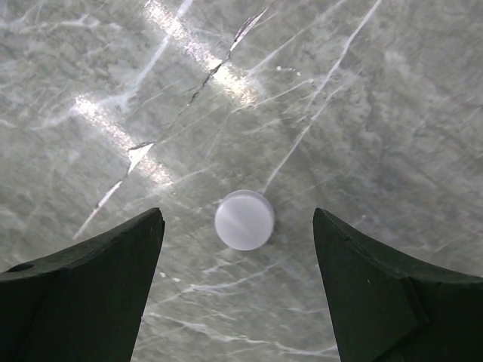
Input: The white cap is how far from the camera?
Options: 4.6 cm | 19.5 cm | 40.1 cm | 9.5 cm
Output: 19.5 cm
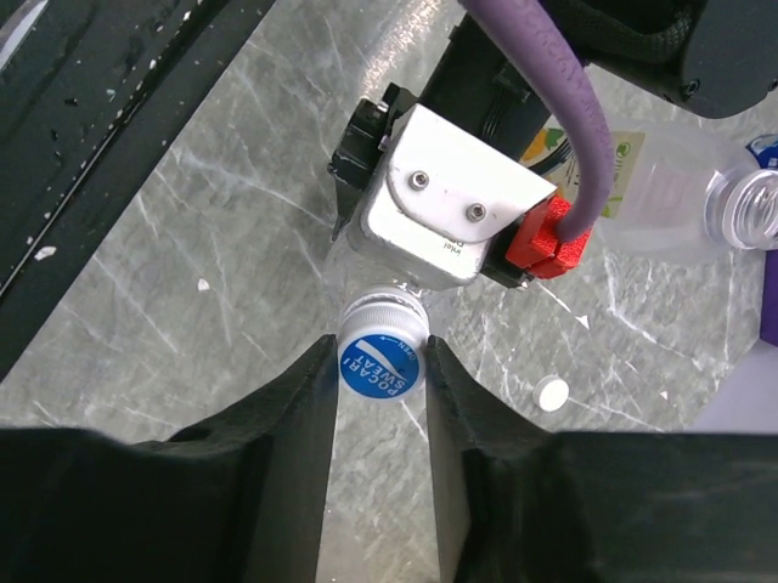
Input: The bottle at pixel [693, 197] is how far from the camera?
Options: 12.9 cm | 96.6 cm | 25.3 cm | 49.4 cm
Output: 25.3 cm
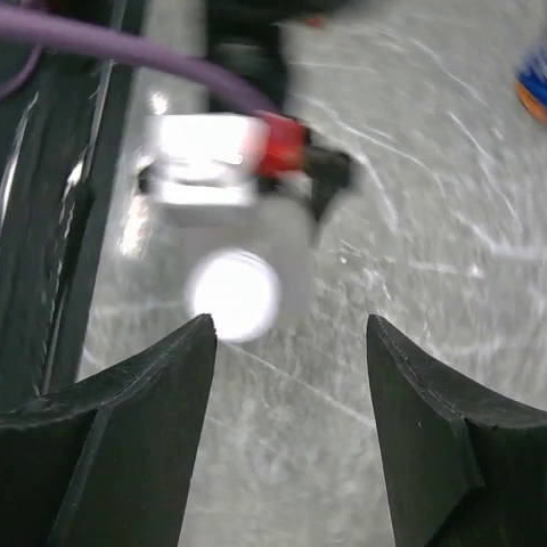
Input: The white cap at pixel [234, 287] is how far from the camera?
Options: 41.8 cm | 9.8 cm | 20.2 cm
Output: 20.2 cm
